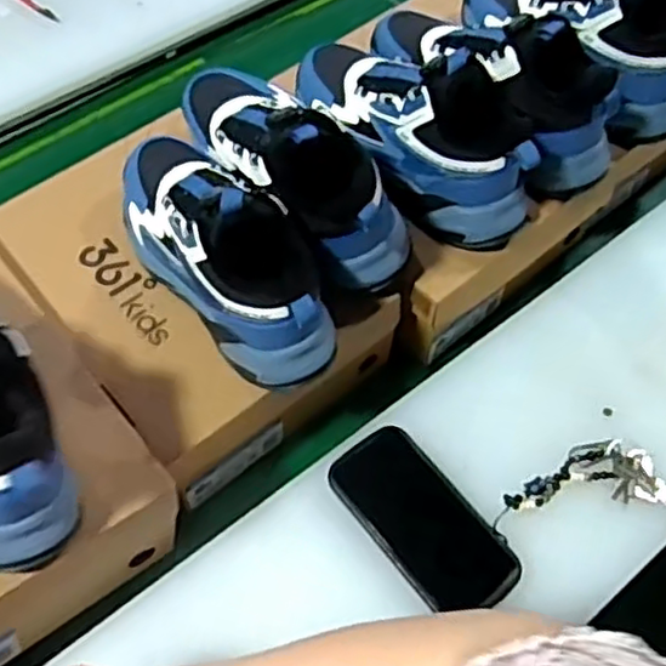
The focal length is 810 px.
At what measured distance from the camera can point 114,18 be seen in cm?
100.7

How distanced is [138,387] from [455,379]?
28.0 centimetres

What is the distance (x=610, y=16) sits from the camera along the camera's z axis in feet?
2.426

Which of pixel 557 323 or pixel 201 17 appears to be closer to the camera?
pixel 557 323

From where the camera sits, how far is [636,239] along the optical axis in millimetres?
833

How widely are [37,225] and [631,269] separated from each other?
57.7 centimetres

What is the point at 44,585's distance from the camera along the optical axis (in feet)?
1.875

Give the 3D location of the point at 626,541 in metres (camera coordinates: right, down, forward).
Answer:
(0.241, 0.172, 0.663)

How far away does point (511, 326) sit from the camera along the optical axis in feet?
2.523

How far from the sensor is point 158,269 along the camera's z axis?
68.6 cm

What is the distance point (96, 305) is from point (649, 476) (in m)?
0.496

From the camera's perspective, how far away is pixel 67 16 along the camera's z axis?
100.0 centimetres

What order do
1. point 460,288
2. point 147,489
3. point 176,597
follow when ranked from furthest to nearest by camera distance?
1. point 460,288
2. point 176,597
3. point 147,489

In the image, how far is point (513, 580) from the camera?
0.639 metres

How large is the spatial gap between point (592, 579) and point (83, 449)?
409mm

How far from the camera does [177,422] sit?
64.2 cm

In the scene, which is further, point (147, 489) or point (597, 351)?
point (597, 351)

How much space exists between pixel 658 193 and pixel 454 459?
0.432 metres

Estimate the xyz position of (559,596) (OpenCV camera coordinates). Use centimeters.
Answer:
(17.8, 20.7, 63.4)

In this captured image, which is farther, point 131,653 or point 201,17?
point 201,17

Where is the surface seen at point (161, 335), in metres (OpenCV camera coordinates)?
(-0.144, 0.002, 0.681)

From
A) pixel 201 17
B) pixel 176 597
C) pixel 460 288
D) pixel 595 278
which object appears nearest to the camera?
pixel 176 597

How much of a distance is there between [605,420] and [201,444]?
362 millimetres
